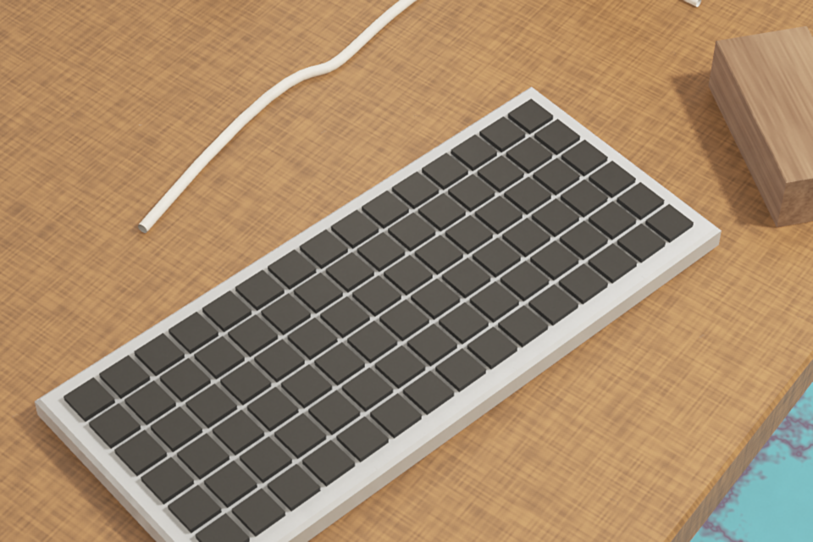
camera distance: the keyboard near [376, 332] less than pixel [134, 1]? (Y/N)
Y.
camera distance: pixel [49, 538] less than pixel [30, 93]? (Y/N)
Y.
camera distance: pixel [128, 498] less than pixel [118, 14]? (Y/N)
Y.
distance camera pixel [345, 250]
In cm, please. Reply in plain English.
Along the camera's viewing axis, pixel [345, 250] is 91.2cm out.
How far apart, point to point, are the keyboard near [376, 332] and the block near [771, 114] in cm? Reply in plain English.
The Euclidean distance from the keyboard near [376, 332] to the block near [771, 114] measures 22.7cm.
